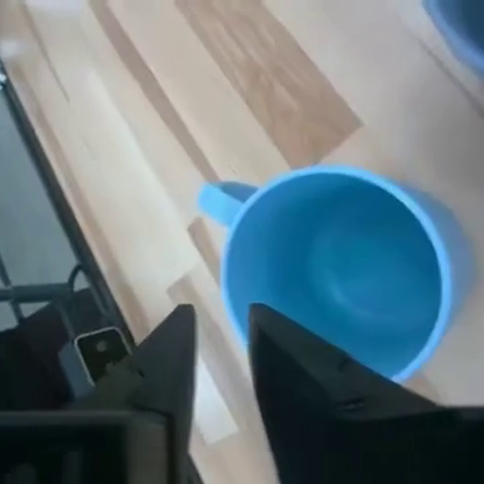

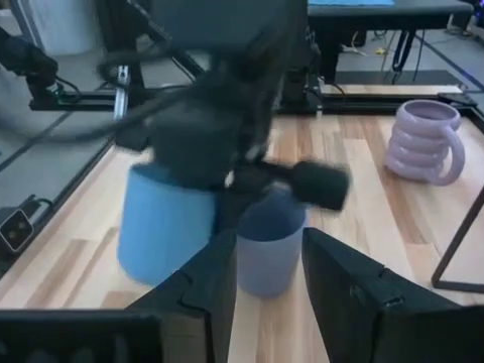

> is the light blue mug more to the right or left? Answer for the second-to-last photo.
Right.
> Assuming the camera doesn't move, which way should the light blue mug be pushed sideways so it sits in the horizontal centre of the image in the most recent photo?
Right.
